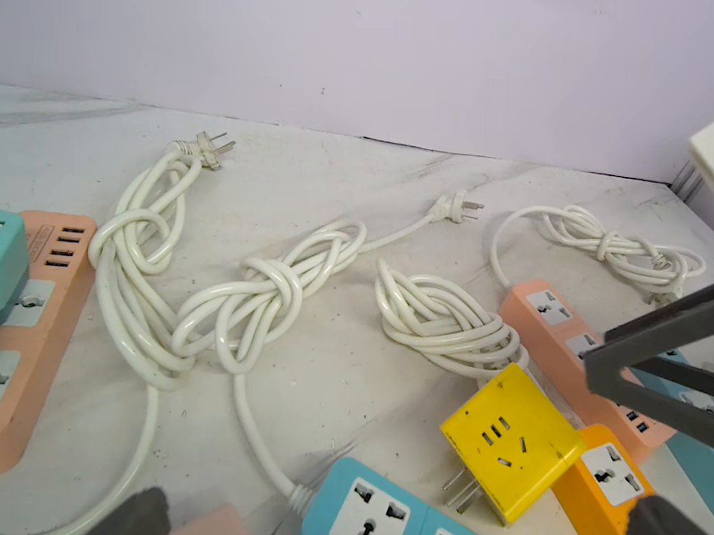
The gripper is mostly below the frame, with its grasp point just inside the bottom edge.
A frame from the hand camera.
Q: Left or right: where is the plug @ column 515, row 443 relative to the jaws?
A: right
Q: Given the gripper's current pointing direction, how far ahead of the fingertips is the plug @ column 515, row 443? Use inches. Just the number.
A: 5.0
